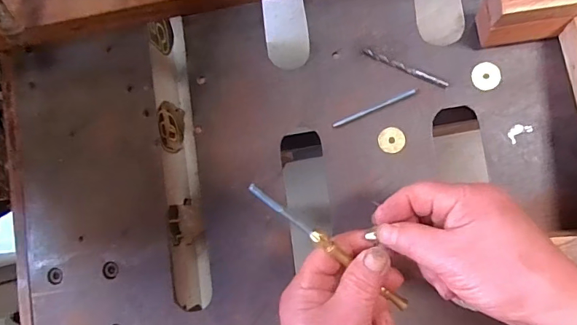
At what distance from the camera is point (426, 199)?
0.28 metres

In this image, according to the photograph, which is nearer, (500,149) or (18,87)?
(500,149)

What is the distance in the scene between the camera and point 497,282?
0.25 m

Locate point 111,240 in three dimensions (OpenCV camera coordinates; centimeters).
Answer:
(-18.8, 8.3, 45.3)

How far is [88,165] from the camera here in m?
0.45

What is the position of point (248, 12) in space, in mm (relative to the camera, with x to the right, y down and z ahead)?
(-41, -155, 443)

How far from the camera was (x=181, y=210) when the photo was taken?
0.64 metres

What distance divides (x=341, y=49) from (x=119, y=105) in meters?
0.24

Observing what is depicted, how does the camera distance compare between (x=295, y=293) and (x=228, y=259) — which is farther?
(x=228, y=259)

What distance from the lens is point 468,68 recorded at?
0.40 m

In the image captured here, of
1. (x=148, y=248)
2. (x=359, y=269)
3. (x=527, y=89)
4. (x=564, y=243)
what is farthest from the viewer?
(x=148, y=248)

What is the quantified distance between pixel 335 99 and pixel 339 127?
1.08 inches

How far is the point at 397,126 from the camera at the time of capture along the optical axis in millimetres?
408

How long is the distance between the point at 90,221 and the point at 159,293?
0.11 meters

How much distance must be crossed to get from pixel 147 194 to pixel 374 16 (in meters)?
0.29

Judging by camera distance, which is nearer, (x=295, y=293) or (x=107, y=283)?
(x=295, y=293)

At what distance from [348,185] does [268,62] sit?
5.83 inches

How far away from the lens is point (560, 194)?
0.38m

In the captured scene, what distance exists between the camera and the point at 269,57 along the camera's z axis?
43.6 cm

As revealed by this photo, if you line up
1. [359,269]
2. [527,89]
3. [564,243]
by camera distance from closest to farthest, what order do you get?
[359,269] < [564,243] < [527,89]

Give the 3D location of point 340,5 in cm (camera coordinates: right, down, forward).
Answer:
(5.1, -15.4, 42.0)

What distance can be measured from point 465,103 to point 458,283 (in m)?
0.20

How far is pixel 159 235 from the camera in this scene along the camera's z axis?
44.0 centimetres
